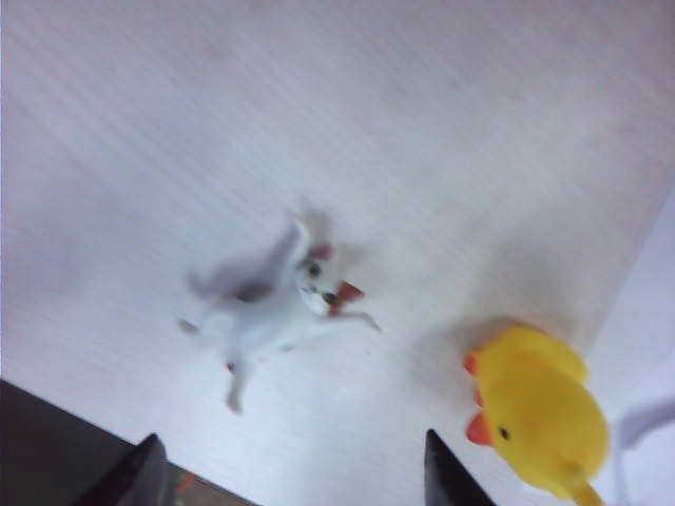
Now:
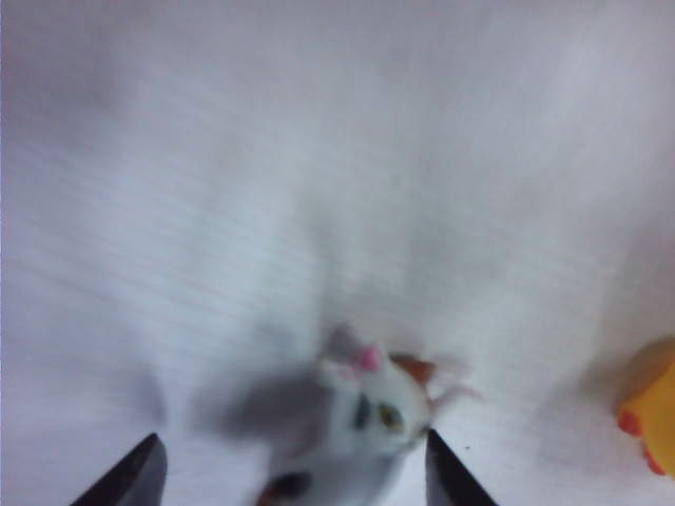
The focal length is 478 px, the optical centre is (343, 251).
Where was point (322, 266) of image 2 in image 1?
[314, 207]
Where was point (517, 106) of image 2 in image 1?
[455, 148]
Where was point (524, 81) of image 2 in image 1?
[463, 134]
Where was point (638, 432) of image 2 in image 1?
[475, 374]
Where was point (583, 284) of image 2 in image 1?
[465, 266]
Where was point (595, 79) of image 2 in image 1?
[502, 146]
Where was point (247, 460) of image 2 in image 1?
[224, 321]
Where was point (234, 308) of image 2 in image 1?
[251, 217]
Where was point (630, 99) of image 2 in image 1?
[519, 164]
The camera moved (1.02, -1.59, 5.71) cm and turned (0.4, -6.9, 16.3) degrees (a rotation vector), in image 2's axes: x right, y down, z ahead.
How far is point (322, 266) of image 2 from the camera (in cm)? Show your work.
Same point in image 1: (314, 207)
Lens distortion: small
Without the rotation = (314, 207) rotated by (-0.4, 6.9, -16.3) degrees = (360, 212)
Shift in y = 212 - 266 = -54 px
Pixels from centre = 212 - 251 = -39 px
Depth = (focal length * move down - pixels from centre * move ahead) / shift = (478 * (-1.59) - (-39) * 5.71) / (-54) = (-760.02 - (-222.69)) / (-54) = -537.33 / (-54) = 10.0 cm
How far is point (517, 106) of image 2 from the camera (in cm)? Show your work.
Same point in image 1: (455, 148)
Lens distortion: small
Without the rotation = (455, 148) rotated by (-0.4, 6.9, -16.3) degrees = (482, 112)
Shift in x = 482 - 517 = -35 px
Pixels from centre = 482 - 343 = 139 px
Depth = (focal length * move right - pixels from centre * move ahead) / shift = (478 * 1.02 - 139 * 5.71) / (-35) = (487.56 - 793.69) / (-35) = -306.13 / (-35) = 8.7 cm
